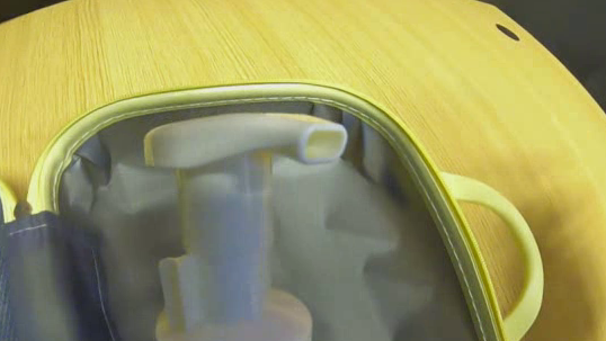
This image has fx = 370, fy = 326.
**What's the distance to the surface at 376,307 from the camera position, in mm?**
219 mm

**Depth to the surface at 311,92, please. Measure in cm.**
25.4 cm

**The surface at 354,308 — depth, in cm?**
21.6 cm

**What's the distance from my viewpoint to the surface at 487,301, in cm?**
18.3 cm

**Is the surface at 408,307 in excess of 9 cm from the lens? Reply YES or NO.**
YES

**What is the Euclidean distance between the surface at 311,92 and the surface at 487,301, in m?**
0.191 m

